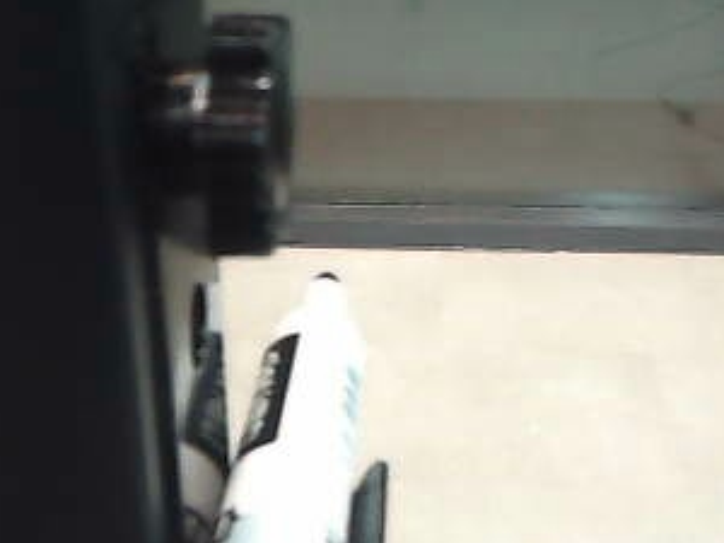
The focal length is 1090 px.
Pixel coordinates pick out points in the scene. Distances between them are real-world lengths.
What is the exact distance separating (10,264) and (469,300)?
5.495 feet

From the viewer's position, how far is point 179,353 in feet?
0.341

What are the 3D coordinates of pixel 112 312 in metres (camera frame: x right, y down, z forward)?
(-0.021, 0.003, 0.092)

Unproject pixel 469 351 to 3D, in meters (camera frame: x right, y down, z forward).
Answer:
(0.159, 0.117, 1.630)

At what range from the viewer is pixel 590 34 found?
1.696 meters

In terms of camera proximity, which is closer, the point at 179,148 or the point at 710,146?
the point at 179,148

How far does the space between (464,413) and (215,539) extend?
4.569ft

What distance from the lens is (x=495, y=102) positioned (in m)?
1.759

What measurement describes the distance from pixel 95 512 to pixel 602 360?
1.554 m

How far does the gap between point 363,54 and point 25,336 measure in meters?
1.666

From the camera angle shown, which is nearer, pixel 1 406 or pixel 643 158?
pixel 1 406

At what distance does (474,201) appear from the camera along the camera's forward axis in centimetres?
185.3

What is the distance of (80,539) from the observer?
4.15 inches

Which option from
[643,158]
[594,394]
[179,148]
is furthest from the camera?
[643,158]

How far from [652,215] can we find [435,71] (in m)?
0.446

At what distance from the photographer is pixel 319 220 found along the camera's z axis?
185.4cm

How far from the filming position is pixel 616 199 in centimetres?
183.7

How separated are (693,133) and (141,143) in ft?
5.860

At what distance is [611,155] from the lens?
1801 millimetres

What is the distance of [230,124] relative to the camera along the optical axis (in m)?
0.095

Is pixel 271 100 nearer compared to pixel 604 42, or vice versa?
pixel 271 100

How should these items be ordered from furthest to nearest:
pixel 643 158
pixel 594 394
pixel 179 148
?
1. pixel 643 158
2. pixel 594 394
3. pixel 179 148

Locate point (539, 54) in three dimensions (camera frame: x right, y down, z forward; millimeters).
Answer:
(279, -342, 1715)
